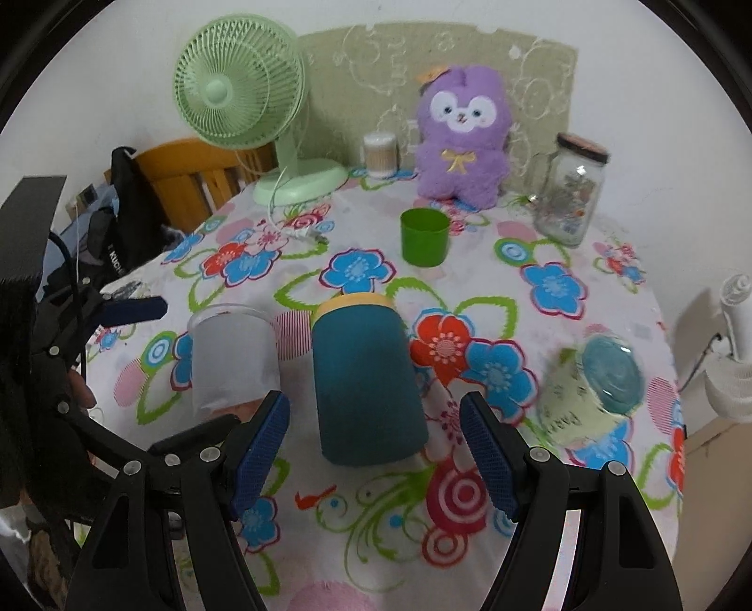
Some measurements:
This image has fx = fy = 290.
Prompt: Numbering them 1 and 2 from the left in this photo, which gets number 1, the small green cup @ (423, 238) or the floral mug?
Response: the small green cup

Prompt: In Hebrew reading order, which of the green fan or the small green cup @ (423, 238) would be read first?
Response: the small green cup

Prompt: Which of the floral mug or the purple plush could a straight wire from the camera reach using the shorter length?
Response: the floral mug

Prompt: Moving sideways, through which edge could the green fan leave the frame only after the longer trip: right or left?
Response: right

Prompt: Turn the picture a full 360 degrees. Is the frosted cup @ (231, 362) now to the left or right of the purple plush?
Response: left

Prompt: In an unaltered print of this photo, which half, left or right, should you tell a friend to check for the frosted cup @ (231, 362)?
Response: left

